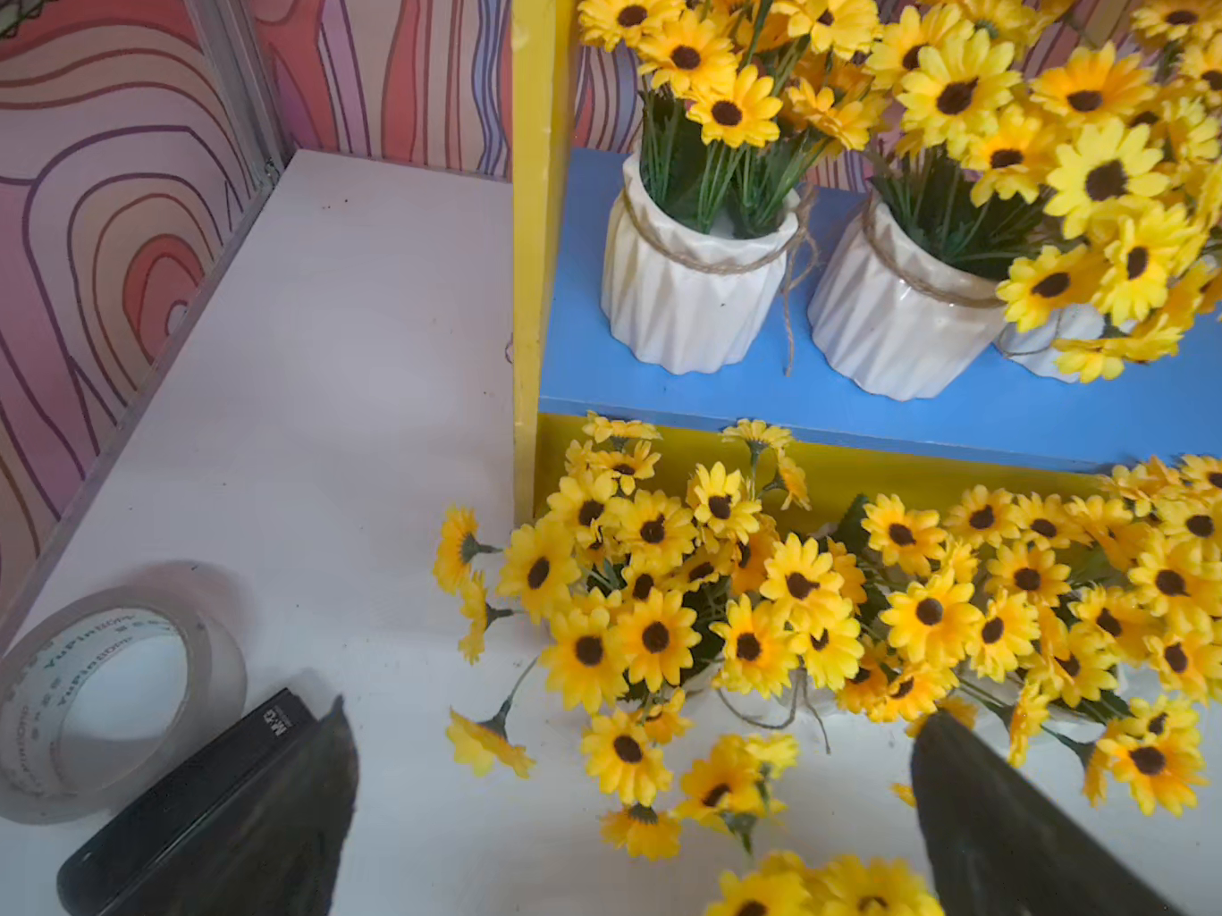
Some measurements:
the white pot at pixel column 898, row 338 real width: 8 cm
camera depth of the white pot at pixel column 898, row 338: 30 cm
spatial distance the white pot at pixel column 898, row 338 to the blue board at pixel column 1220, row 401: 24 cm
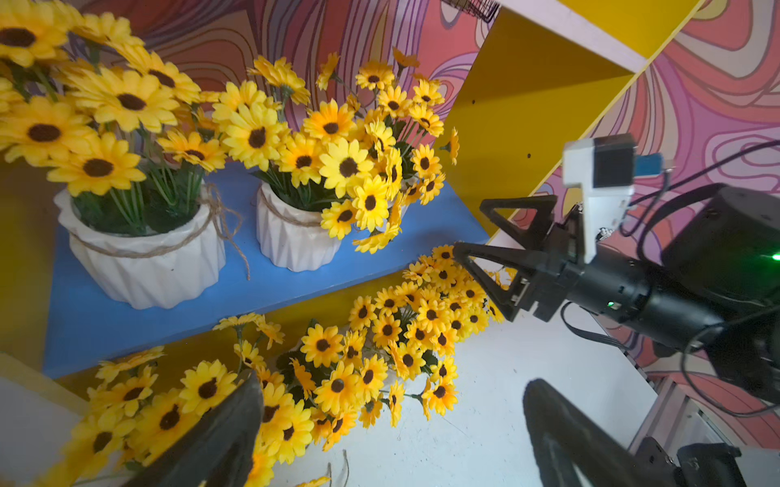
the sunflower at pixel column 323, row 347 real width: 4 cm
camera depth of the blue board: 20 cm
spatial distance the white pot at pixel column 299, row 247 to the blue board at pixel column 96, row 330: 15 cm
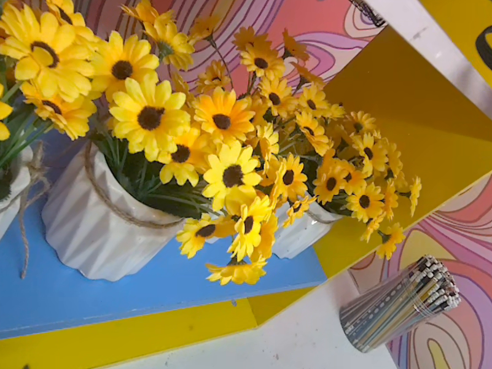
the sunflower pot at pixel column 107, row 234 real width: 8 cm
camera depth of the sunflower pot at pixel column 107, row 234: 27 cm
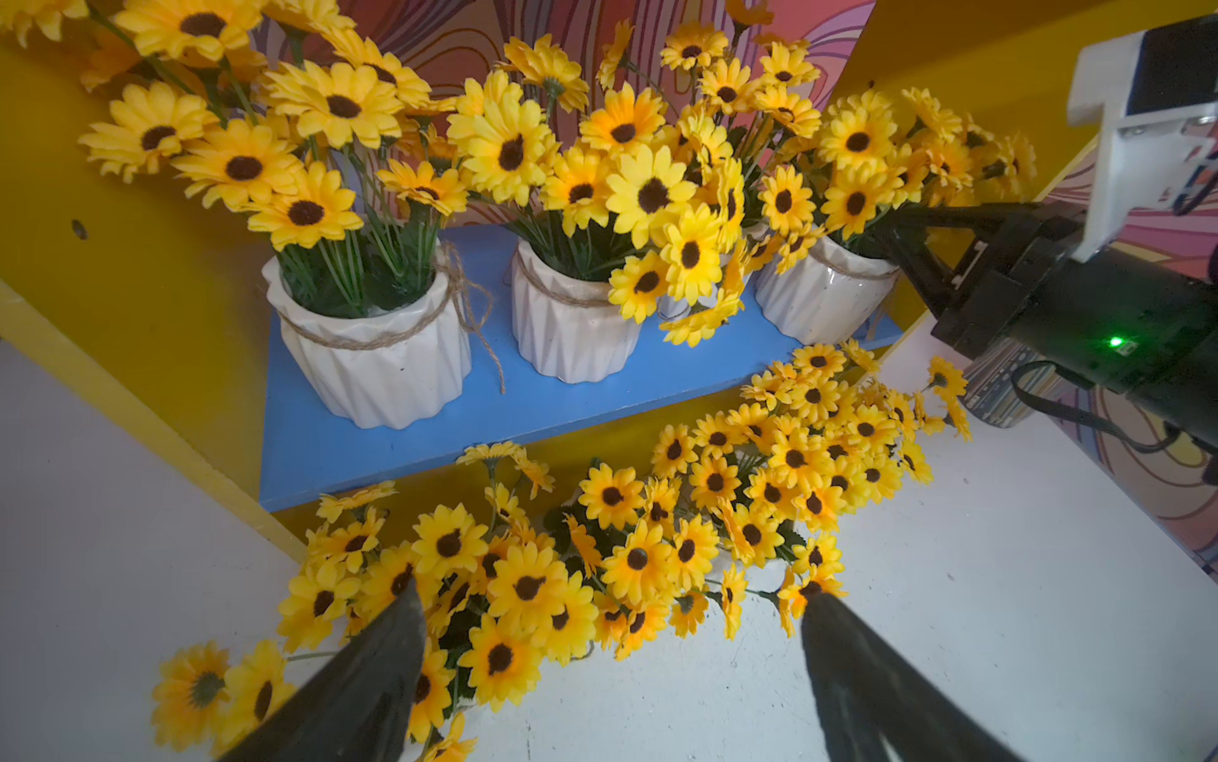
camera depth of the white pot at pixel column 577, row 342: 26 cm
